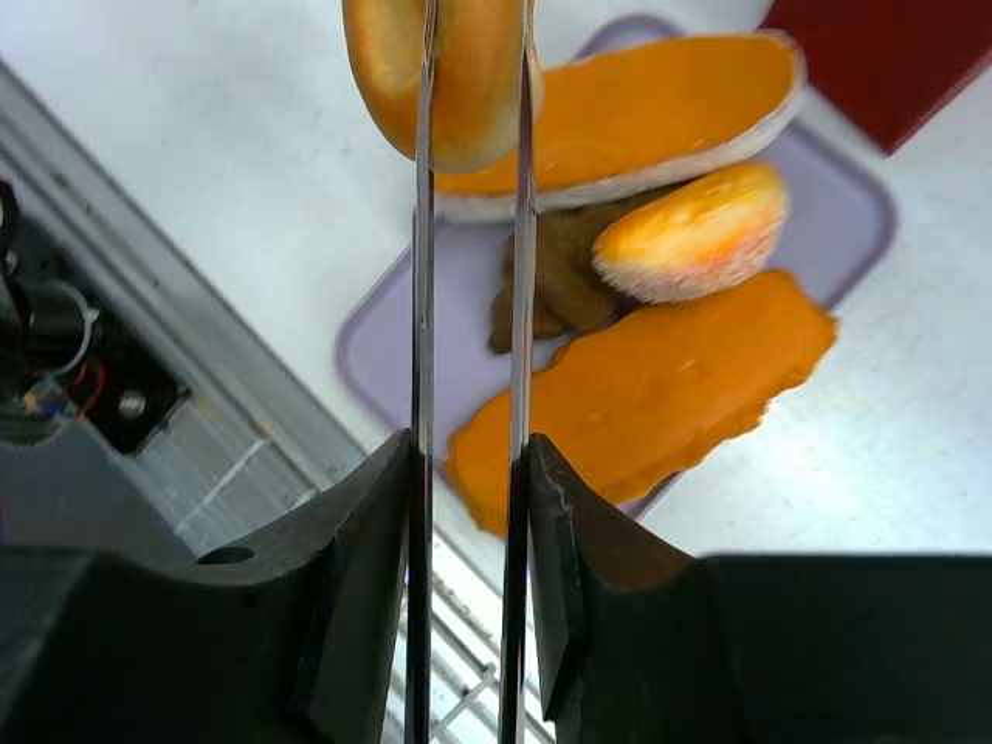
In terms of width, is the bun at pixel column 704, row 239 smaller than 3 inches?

Yes

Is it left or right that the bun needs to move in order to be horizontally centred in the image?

left

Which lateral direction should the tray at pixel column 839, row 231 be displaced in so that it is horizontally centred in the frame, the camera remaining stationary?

left

